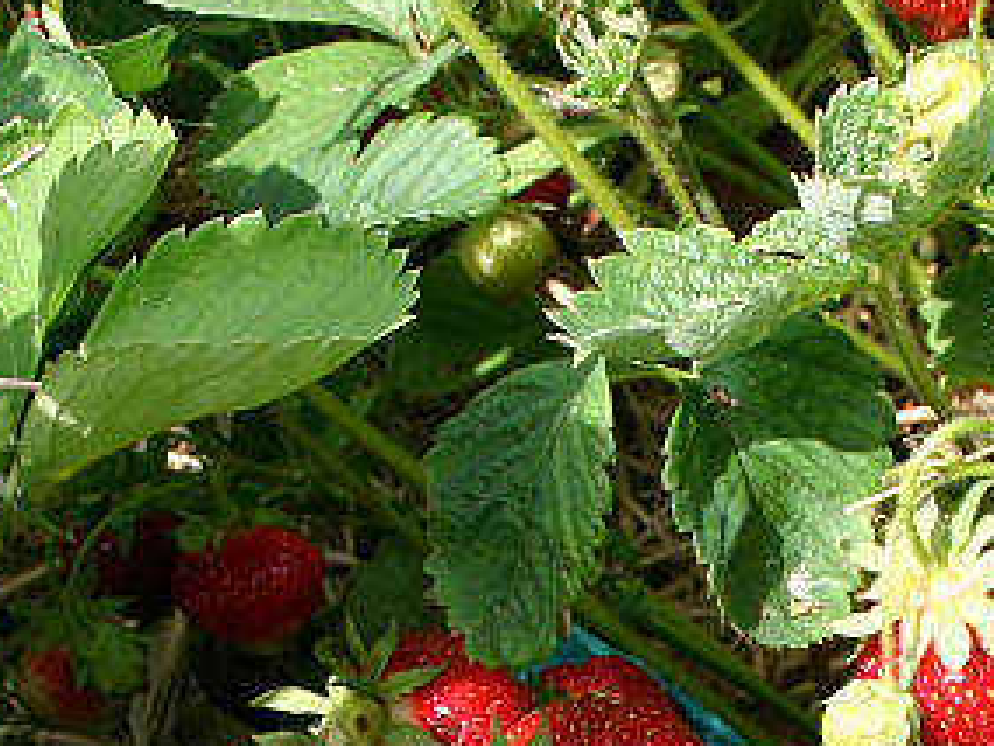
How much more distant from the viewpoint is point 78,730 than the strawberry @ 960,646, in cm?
Approx. 7.6 cm
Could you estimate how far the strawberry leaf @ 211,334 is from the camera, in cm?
Approx. 47.3 cm
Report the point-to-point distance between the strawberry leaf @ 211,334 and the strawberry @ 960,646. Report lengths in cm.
Approx. 11.4 cm
